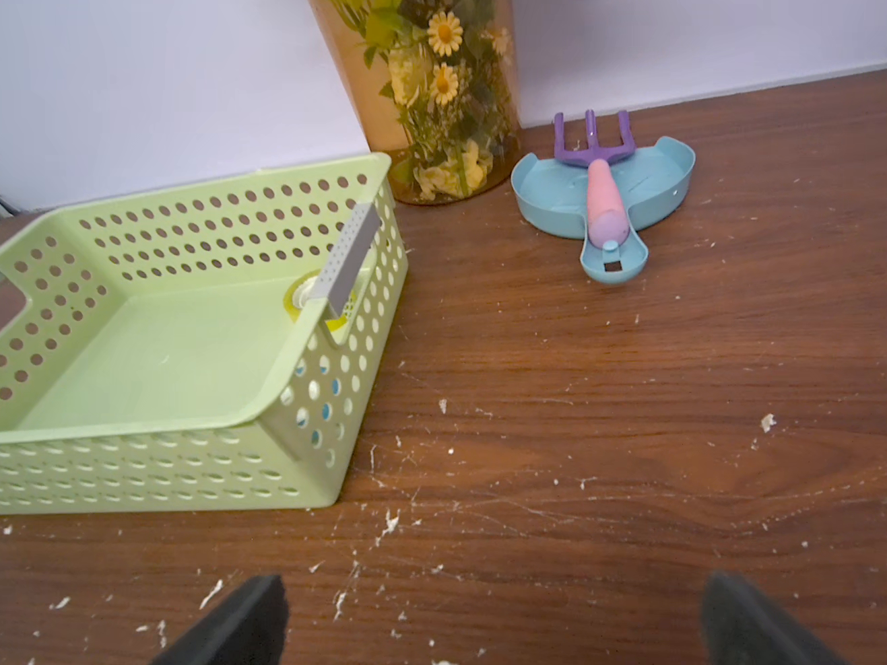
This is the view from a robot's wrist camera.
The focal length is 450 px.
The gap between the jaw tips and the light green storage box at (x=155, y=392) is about 13.3 in.
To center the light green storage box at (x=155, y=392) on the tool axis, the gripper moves 9.5 in to the left and 3.5 in down.
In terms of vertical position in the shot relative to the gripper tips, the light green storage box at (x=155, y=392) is further up.
